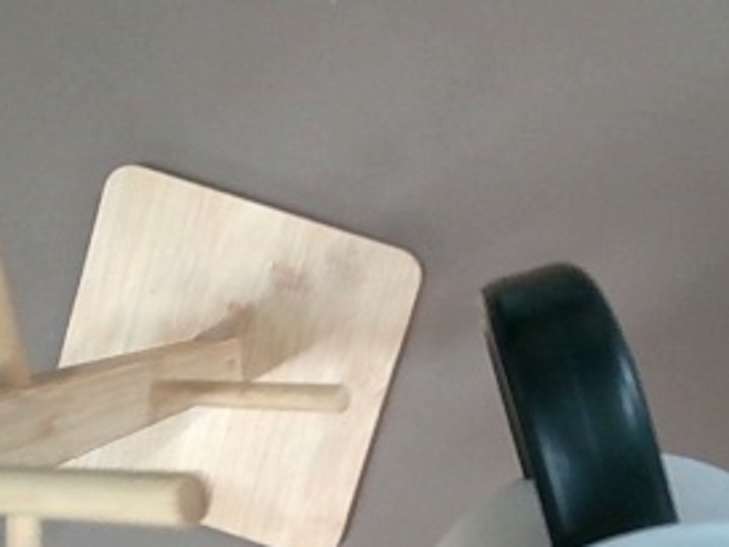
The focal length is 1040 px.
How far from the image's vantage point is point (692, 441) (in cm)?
49.2

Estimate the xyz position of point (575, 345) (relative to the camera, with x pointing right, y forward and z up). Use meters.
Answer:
(0.026, 0.124, -0.009)

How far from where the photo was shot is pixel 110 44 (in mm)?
535

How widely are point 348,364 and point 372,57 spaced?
0.148 m

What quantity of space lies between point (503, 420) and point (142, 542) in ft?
0.650

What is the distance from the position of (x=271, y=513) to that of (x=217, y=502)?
2.8 centimetres

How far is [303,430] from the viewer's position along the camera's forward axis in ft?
1.674

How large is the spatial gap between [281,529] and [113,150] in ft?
0.676

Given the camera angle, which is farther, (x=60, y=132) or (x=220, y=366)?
(x=60, y=132)

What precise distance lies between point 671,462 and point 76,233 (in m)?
0.433

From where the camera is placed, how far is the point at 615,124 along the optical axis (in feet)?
1.634

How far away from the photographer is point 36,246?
542 mm

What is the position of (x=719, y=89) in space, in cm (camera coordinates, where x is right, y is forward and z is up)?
(16.7, 49.1, 8.6)

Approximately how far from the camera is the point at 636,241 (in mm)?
496

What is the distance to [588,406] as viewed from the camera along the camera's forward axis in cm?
12.1

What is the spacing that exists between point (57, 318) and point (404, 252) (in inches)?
7.16

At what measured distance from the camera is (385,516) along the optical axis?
0.515 m

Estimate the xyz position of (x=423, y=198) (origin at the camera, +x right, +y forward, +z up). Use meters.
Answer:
(0.029, 0.512, 0.035)

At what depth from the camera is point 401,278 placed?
0.505 m
